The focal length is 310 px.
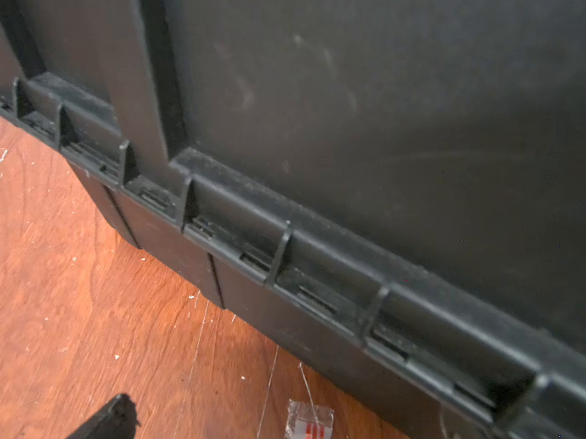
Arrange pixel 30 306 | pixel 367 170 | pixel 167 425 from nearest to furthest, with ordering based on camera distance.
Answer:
pixel 367 170, pixel 167 425, pixel 30 306

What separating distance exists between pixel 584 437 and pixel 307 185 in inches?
2.91

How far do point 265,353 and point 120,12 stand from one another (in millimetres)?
140

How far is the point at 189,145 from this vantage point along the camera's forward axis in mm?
88

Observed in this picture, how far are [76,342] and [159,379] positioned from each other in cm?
4.9

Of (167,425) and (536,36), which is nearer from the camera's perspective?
(536,36)

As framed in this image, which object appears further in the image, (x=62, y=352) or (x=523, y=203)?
(x=62, y=352)

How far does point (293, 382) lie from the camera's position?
149 millimetres

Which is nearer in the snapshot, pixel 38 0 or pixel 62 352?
pixel 38 0

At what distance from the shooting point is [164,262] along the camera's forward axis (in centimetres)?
18.1

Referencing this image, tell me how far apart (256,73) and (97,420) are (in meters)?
0.085

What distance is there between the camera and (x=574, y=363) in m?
0.057

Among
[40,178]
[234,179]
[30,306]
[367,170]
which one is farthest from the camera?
[40,178]

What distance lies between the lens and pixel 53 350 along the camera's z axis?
15.4 centimetres

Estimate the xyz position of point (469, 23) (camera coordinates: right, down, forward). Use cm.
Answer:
(2.3, -2.4, 4.2)

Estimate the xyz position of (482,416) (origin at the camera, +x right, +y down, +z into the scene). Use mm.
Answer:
(41, 40, 65)

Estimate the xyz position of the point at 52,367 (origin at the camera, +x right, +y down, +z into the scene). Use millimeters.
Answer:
(-118, 68, 148)

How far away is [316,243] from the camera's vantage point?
0.072m

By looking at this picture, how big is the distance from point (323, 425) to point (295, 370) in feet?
0.087

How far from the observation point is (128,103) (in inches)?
3.28

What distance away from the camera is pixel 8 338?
157mm

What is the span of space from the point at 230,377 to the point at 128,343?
5.6cm

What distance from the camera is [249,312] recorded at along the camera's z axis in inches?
5.82
